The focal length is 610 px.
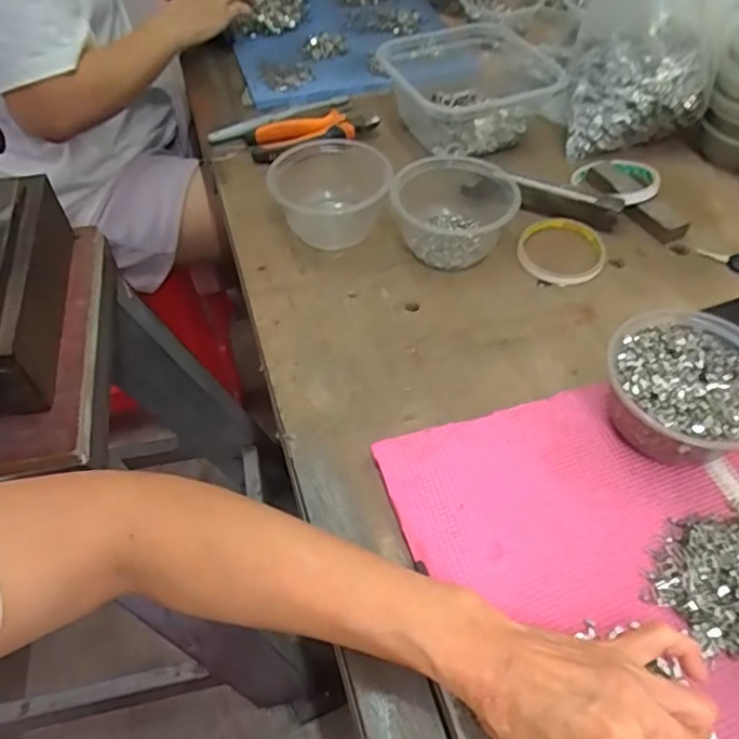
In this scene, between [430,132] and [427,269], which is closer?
[427,269]

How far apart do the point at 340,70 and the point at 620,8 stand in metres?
0.340

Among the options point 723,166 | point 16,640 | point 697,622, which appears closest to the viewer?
point 16,640

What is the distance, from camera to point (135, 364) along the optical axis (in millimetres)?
807

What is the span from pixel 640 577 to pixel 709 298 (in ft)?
0.969

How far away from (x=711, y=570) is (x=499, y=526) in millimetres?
131

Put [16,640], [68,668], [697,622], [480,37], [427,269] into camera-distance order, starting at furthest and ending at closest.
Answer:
[68,668] → [480,37] → [427,269] → [697,622] → [16,640]

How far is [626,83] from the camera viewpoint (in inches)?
26.19

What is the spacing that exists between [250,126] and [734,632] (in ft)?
2.152

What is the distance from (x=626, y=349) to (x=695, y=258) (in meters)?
0.228

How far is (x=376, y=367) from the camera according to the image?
1.655 ft

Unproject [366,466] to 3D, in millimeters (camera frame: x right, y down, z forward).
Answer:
(-2, 71, 451)

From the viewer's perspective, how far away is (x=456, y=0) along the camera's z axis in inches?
35.31

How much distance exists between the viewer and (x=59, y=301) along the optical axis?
58.3cm

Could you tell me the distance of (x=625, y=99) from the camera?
2.177 ft

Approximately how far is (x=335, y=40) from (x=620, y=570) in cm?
75.1

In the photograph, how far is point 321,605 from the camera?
12.80 inches

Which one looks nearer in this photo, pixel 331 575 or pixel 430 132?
pixel 331 575

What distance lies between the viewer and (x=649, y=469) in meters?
0.438

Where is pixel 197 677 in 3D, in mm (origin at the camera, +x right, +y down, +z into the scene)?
(-240, 430, 857)

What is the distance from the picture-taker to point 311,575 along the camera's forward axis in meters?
0.330

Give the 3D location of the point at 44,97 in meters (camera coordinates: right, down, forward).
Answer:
(-0.377, -0.315, 0.713)

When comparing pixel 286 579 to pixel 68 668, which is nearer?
pixel 286 579
